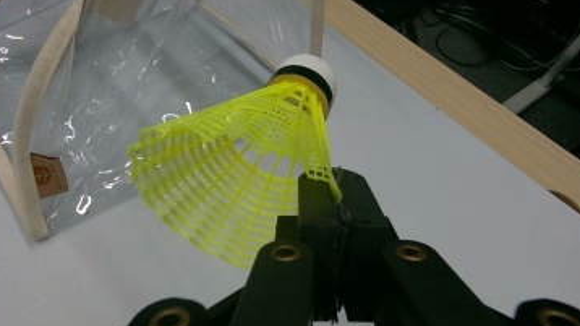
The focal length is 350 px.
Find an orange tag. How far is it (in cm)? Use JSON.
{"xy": [47, 167], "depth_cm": 22.7}
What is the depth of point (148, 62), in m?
0.348
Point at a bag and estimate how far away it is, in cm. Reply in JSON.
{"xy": [93, 59], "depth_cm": 34.2}
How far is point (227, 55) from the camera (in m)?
0.366
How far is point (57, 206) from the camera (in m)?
0.248
